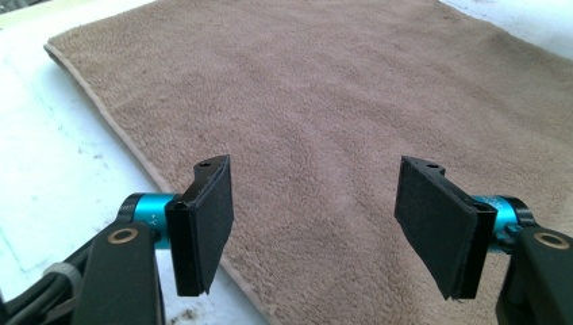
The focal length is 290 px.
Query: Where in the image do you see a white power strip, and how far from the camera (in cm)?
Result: Not visible.
